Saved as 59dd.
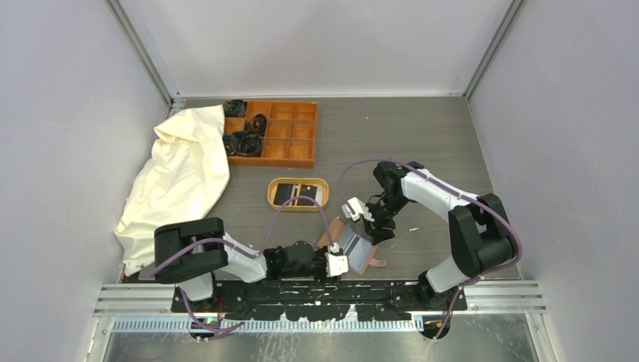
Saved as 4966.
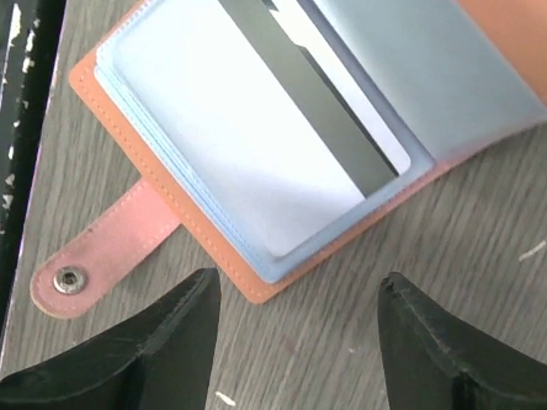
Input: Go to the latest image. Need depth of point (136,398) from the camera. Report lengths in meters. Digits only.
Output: 0.079
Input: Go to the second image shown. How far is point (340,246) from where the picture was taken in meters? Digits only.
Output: 0.179
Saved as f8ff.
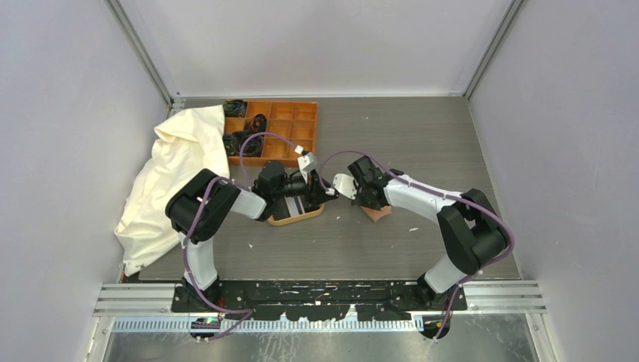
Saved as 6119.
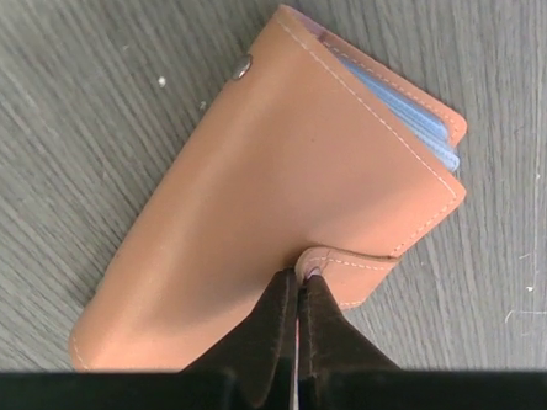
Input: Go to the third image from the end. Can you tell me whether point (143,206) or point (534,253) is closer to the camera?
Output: point (534,253)
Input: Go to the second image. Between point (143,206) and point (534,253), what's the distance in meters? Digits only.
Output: 0.134
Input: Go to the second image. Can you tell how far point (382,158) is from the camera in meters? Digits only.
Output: 0.160
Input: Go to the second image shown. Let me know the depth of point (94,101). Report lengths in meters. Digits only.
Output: 0.188
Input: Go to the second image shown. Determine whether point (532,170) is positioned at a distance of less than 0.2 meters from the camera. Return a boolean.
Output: True
